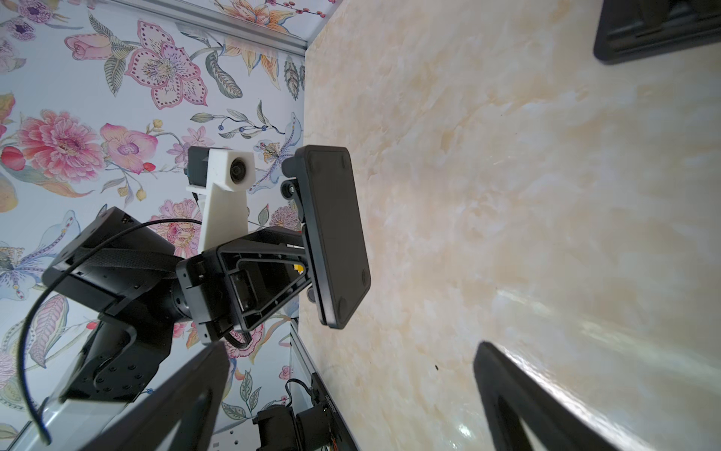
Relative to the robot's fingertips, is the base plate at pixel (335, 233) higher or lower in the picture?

higher

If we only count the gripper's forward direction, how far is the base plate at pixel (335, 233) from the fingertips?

around 7.2 centimeters

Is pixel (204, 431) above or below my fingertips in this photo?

below

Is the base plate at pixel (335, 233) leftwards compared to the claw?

yes

